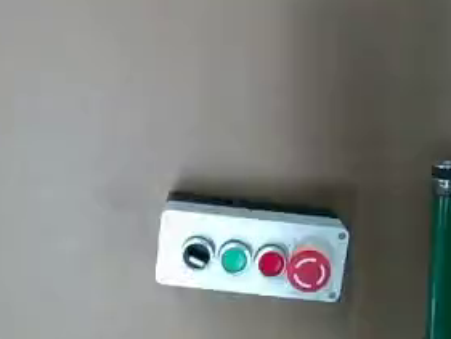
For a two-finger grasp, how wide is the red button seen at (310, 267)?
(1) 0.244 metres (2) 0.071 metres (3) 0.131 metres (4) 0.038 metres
4
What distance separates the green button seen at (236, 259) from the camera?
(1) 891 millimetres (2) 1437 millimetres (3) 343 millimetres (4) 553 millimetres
4
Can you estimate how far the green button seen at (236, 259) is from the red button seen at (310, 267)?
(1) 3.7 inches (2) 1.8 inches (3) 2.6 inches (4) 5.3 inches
3
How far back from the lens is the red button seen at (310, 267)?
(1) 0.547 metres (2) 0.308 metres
1
